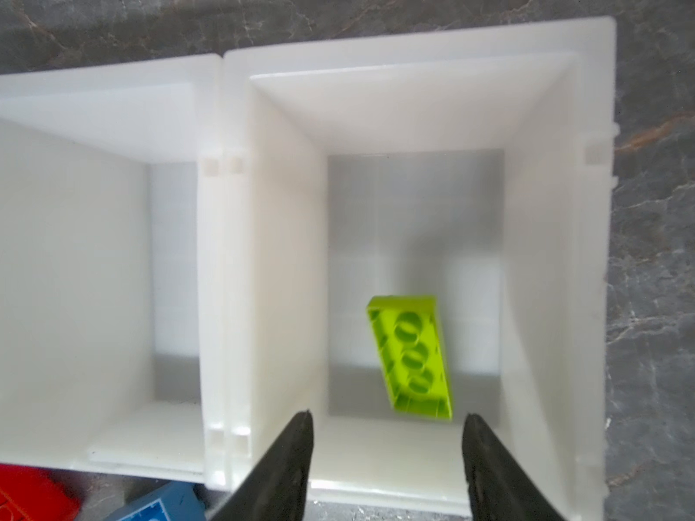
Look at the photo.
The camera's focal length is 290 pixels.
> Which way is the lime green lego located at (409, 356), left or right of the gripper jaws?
Right.
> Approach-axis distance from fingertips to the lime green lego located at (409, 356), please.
3.7 centimeters.
